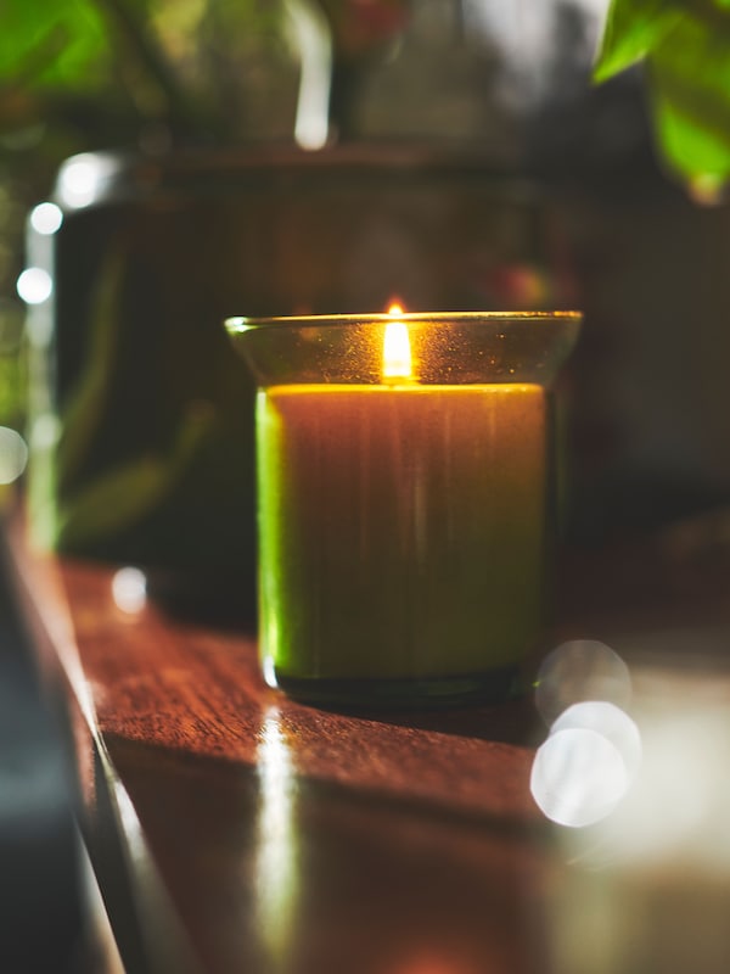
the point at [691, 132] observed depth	0.538 m
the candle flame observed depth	0.421 m
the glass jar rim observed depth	0.415 m
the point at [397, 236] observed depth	0.585 m
